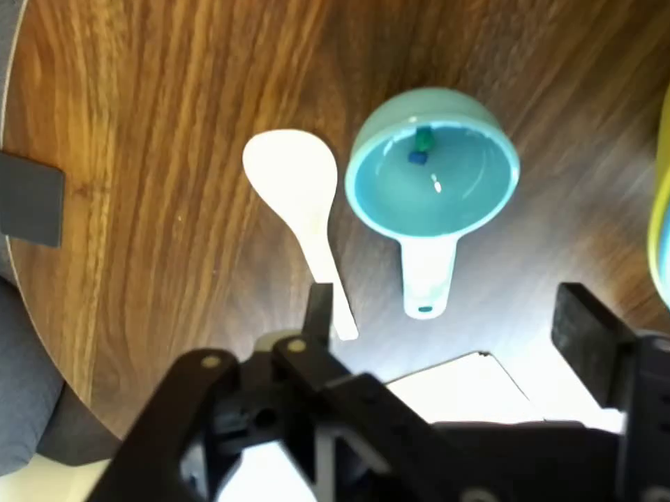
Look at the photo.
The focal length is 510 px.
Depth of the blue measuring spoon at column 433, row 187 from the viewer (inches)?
The depth is 8.0 in.

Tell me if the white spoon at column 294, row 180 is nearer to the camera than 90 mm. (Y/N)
N

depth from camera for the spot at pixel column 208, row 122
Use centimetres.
Around 20.8 cm.

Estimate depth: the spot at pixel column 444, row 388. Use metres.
The spot at pixel column 444, row 388 sits about 0.338 m away.

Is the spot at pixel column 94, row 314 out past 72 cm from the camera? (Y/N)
N

